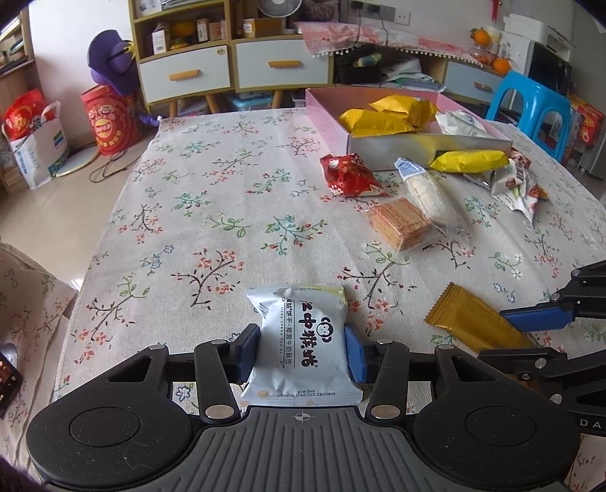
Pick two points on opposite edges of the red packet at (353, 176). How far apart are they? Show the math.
Real size: about 4.0 cm
Opposite edges: (353, 153), (353, 197)
Apparent size = 197 - 153 = 44 px
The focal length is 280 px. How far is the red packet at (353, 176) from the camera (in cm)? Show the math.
Distance from the camera = focal length * real size / apparent size = 280 * 4.0 / 44 = 25.5 cm
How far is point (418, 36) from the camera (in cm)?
88.9
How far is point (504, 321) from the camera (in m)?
0.15
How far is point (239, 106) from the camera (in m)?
1.05
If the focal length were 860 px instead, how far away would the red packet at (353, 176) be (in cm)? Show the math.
Distance from the camera = focal length * real size / apparent size = 860 * 4.0 / 44 = 78.2 cm
